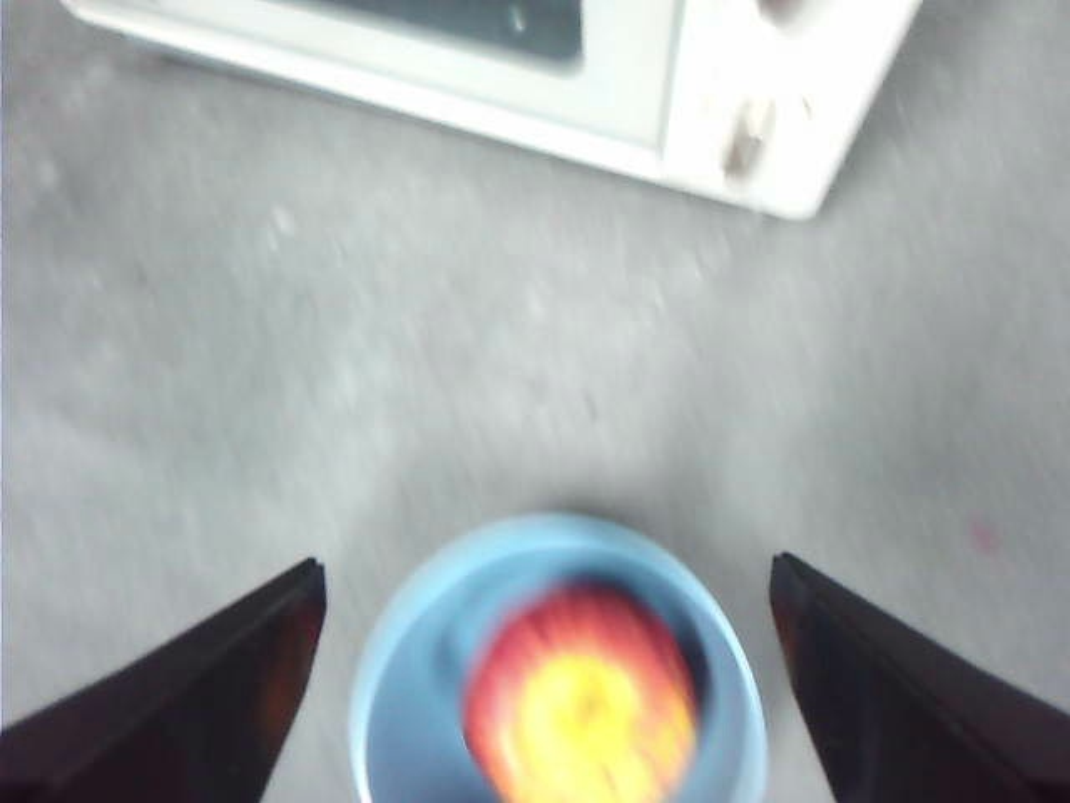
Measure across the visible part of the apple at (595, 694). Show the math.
Actual size ≈ 6.8 cm
Opposite edges: (465, 694), (694, 694)
Size in pixels = 694 - 465 = 229 px
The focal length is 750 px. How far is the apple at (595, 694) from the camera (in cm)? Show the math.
Depth = focal length · actual size / size in pixels = 750 · 6.8 / 229 = 22.3 cm
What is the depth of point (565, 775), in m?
0.211
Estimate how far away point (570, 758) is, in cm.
21.2
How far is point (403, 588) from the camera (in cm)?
29.5
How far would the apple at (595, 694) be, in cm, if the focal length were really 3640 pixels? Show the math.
Depth = focal length · actual size / size in pixels = 3640 · 6.8 / 229 = 108.1 cm
